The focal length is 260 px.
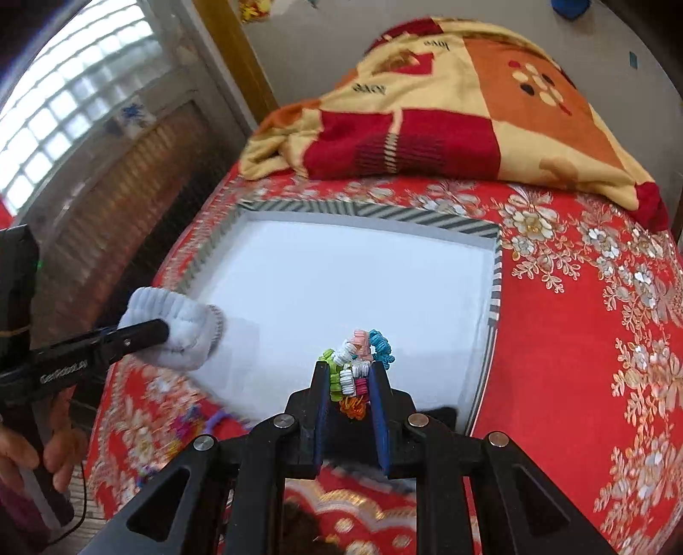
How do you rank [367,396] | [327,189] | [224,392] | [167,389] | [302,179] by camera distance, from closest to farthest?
1. [367,396]
2. [224,392]
3. [167,389]
4. [327,189]
5. [302,179]

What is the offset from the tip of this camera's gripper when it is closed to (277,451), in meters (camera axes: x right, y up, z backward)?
(-0.020, -0.005, 0.066)

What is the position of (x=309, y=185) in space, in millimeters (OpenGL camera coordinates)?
(-52, 175, -365)

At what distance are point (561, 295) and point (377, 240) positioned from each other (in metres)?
0.199

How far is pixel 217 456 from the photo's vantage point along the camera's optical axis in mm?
61

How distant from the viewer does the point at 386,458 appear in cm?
6.7

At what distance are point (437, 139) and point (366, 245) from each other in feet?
0.563

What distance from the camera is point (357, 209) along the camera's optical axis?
264mm

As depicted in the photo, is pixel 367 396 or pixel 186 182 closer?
pixel 367 396

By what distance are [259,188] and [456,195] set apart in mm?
314

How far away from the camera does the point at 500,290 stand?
0.557 feet

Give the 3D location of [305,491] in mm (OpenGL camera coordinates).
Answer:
(-30, -148, -167)

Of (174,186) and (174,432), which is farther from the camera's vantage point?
(174,186)

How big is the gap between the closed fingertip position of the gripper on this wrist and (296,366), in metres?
0.104

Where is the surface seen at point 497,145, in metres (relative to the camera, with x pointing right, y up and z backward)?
(0.190, 0.195, -0.242)

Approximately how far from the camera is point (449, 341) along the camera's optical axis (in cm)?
19.8

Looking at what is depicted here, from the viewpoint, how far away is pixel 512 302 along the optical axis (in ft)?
0.656

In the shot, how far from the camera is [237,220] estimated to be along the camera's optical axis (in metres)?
0.335

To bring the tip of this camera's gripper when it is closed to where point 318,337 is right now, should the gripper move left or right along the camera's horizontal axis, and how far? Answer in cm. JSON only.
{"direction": "left", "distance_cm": 2.3}

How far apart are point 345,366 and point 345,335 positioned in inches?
4.12

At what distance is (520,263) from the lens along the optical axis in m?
0.216

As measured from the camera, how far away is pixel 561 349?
16.5cm

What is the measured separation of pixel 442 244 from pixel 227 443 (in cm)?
24.5

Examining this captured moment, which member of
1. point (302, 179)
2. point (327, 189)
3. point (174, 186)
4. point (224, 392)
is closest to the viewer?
point (224, 392)

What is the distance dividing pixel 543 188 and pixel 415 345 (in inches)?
11.19

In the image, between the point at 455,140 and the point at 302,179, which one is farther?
the point at 302,179

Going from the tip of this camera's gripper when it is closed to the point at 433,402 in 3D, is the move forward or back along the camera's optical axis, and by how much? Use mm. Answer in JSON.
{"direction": "forward", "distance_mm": 49}
